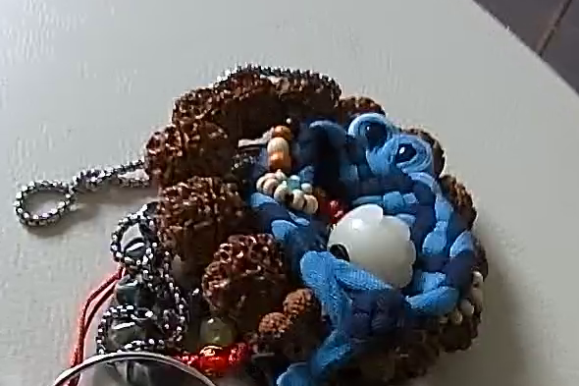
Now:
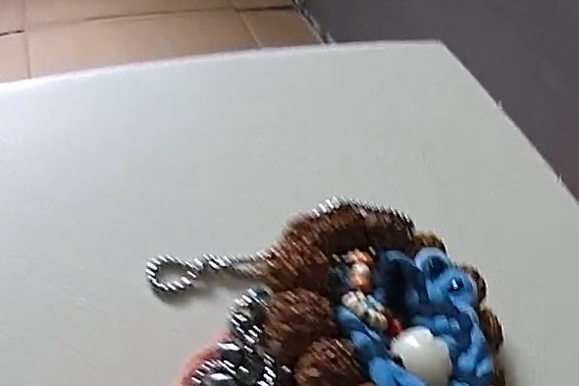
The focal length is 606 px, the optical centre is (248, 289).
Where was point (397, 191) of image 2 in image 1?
[314, 61]
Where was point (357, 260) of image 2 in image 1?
[271, 137]
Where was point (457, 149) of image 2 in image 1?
[380, 10]
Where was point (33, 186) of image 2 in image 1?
out of view
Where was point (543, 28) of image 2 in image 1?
out of view
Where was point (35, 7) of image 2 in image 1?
out of view
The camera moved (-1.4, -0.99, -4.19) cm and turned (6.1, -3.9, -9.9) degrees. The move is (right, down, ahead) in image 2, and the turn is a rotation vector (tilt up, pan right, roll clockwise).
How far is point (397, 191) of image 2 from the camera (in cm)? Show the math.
Same point in image 1: (314, 61)
Lens distortion: too large to triangulate
Depth by eye ~ 24.2 cm
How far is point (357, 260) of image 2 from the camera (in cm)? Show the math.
Same point in image 1: (271, 137)
Lens distortion: small
Without the rotation = (271, 137) rotated by (-6.1, 3.9, 9.9) degrees = (331, 213)
Parallax in y = 213 - 260 = -47 px
Pixels from centre = 213 - 289 = -76 px
Depth = (focal length * move down - pixels from centre * move ahead) / parallax = (606 * (-0.99) - (-76) * (-4.19)) / (-47) = (-599.94 - 318.44) / (-47) = -918.38 / (-47) = 19.5 cm
